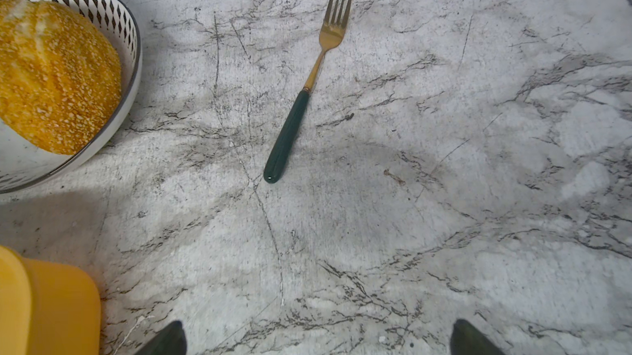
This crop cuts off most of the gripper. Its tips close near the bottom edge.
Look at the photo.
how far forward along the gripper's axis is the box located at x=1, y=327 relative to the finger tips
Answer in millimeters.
Around 80 millimeters.
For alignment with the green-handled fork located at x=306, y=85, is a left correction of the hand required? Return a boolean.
True
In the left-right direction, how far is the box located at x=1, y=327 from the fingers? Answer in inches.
9.9 inches left.
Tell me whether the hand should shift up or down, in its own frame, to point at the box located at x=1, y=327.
Down.
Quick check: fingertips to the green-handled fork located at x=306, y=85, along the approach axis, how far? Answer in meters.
Around 0.204 meters.
